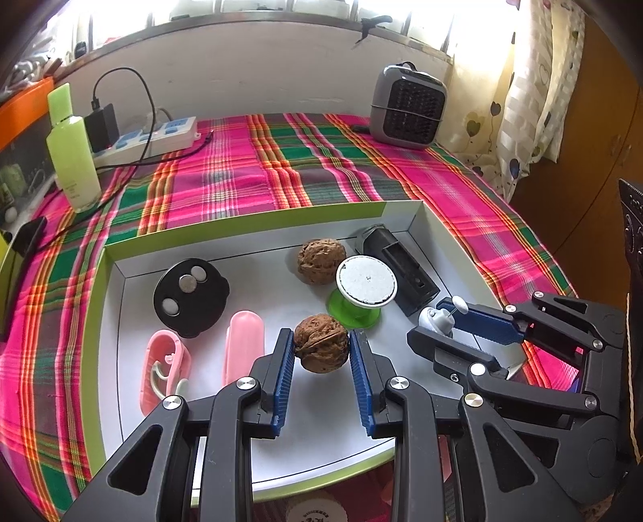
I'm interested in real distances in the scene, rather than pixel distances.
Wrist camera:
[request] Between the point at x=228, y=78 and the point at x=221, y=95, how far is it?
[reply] The segment joining the point at x=221, y=95 and the point at x=228, y=78 has a length of 0.041 m.
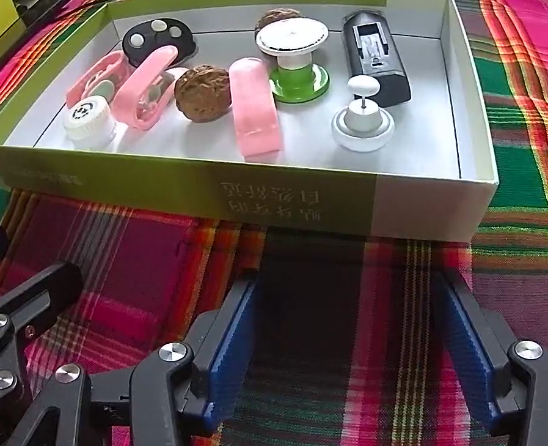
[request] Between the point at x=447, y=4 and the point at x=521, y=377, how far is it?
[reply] The segment joining the point at x=521, y=377 and the point at x=447, y=4 has a length of 0.191 m.
